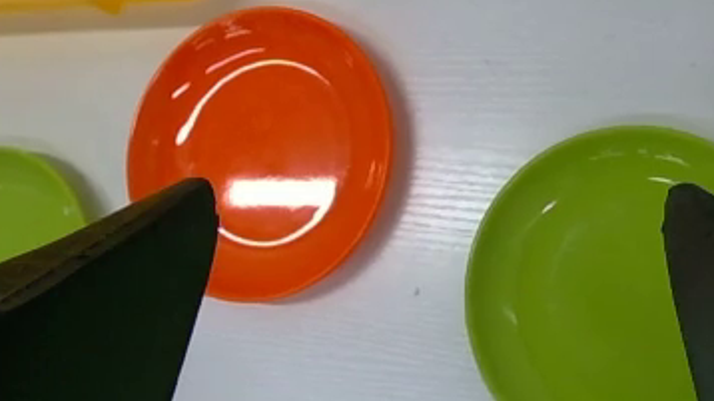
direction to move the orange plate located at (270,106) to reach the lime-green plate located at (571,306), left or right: right
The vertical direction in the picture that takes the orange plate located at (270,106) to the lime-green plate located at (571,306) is down.
